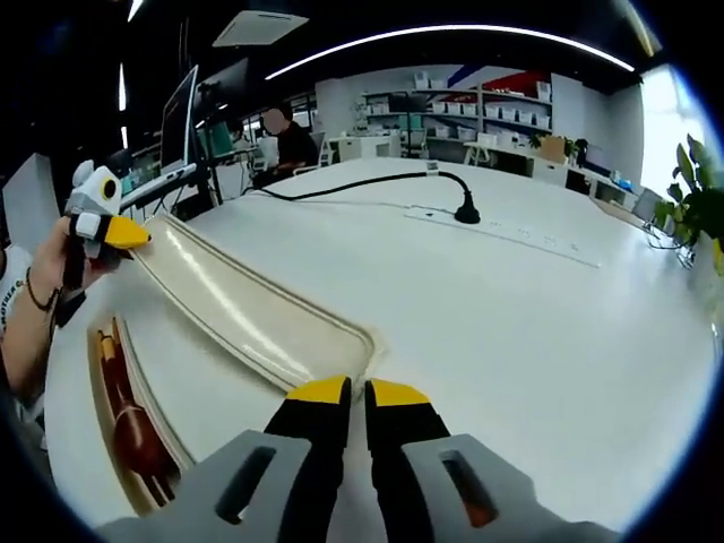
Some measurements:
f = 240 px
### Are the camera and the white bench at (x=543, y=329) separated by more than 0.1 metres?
yes

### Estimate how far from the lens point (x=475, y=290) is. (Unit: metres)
0.184 metres

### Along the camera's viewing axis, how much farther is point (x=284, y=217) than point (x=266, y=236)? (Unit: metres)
0.056 metres

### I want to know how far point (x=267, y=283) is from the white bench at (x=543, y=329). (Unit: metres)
0.206 metres

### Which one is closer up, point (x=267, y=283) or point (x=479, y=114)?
point (x=267, y=283)

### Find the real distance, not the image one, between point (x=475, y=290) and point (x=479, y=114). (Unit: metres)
4.738 metres

